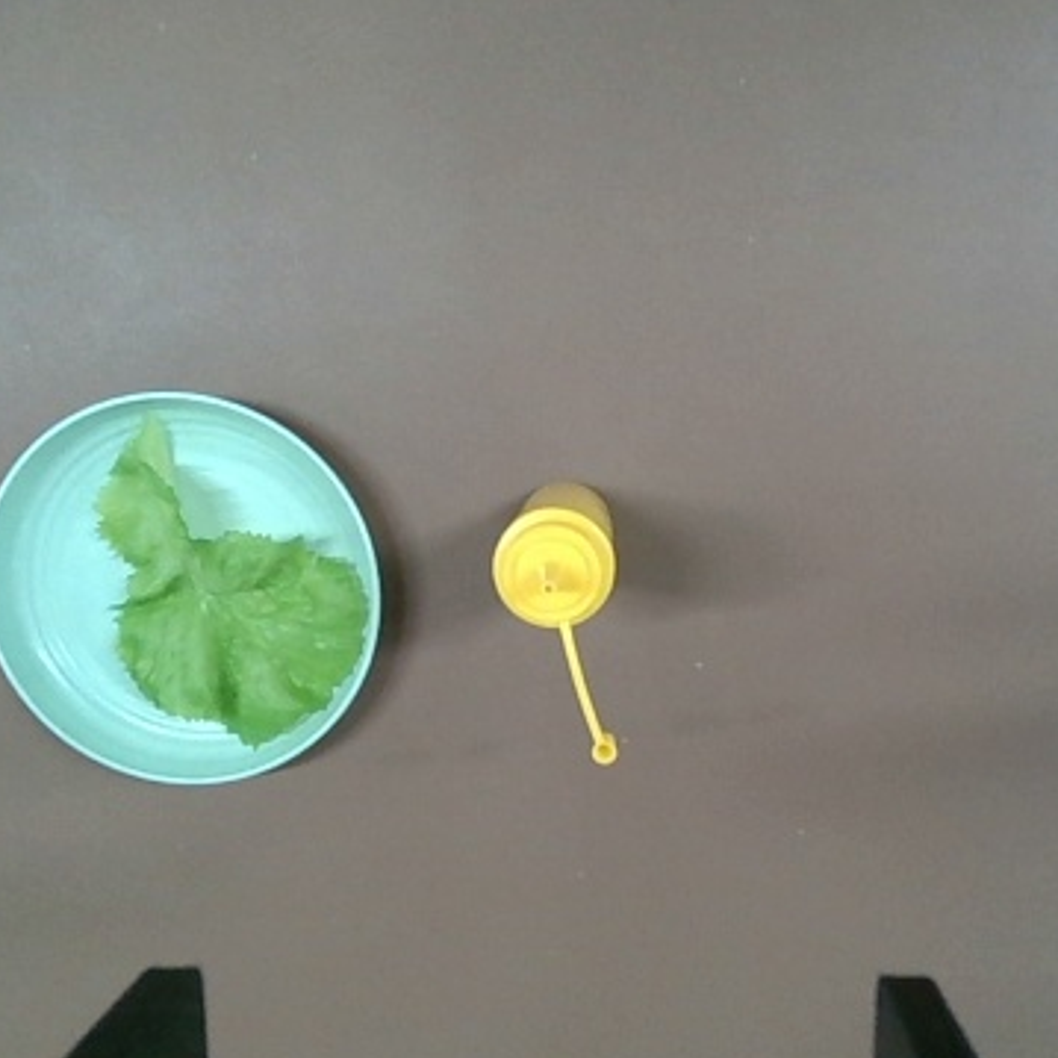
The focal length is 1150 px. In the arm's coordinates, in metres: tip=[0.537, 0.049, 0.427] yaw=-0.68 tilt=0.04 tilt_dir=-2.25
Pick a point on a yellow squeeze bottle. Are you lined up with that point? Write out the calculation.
Yellow squeeze bottle: pixel (555, 564)
Going straight down, the gripper lands at: (597, 570)
Error right in the image: about -0.013 m
Error up in the image: about 0.024 m
Image right, in the arm's axes = (cos(yaw), sin(yaw)) = (cos(-0.68), sin(-0.68)) = (0.778, -0.629)
Image up, in the arm's axes = (-sin(yaw), cos(yaw)) = (0.629, 0.778)
Move = error right * image right + error up * image up = -0.013 * (0.778, -0.629) + 0.024 * (0.629, 0.778) = (0.005, 0.027) m
Target = tip + move = (0.537, 0.049) + (0.005, 0.027) = (0.542, 0.076) m
Length of the move = sqrt(0.005^2 + 0.027^2) = 0.027 m
Lined up (within 0.02 m)? 0.027 >= 0.02, so no
